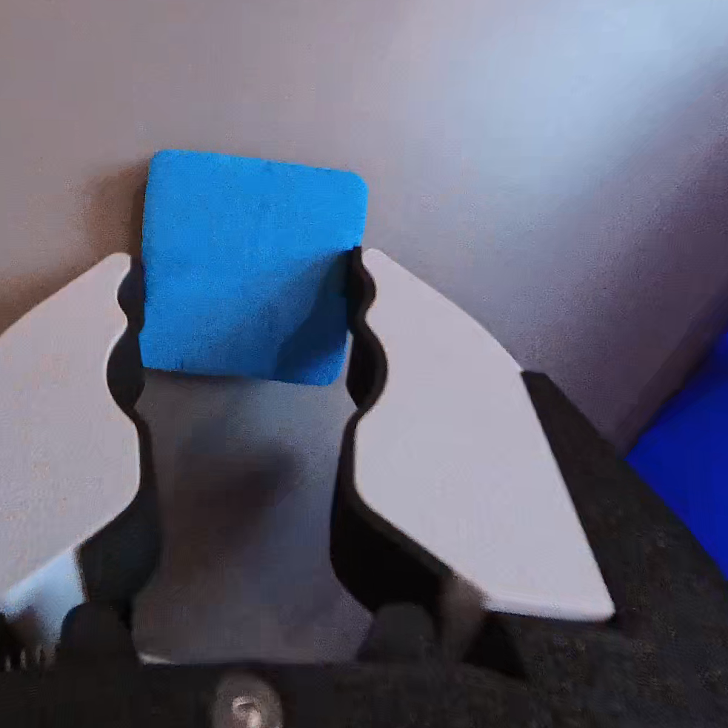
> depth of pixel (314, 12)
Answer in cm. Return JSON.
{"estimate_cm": 13.7}
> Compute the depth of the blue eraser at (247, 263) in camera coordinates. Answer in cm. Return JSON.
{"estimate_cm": 12.9}
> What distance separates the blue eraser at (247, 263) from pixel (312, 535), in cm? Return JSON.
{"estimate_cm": 8.7}
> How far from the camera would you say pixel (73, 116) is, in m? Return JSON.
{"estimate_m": 0.128}
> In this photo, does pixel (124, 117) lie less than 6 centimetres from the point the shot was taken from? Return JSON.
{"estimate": false}
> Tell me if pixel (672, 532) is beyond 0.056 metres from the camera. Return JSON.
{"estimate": true}
